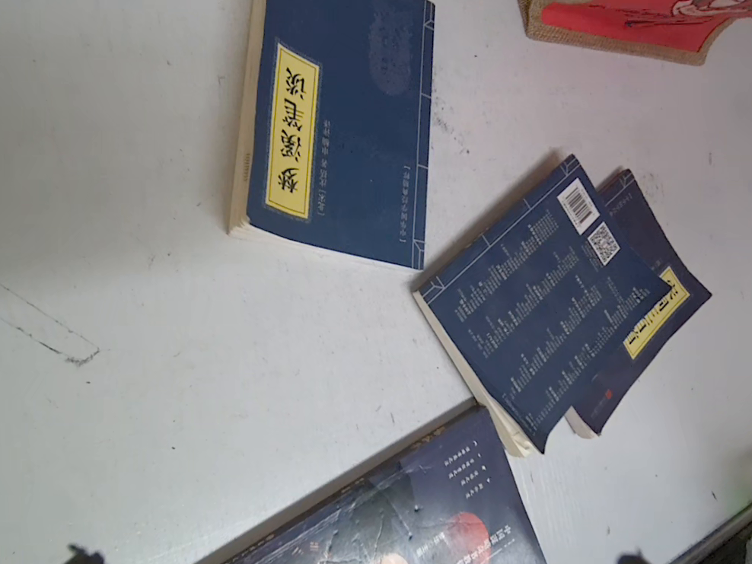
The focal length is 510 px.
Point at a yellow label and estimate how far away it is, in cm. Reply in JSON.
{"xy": [297, 74], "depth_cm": 30.5}
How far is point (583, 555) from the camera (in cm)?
38.3
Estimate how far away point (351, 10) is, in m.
0.33
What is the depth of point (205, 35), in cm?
30.0
